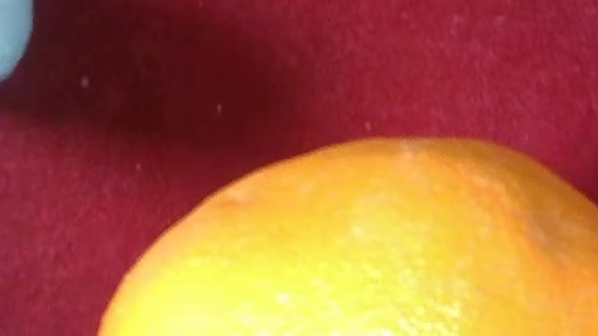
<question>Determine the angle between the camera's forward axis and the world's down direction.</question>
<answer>about 16 degrees</answer>
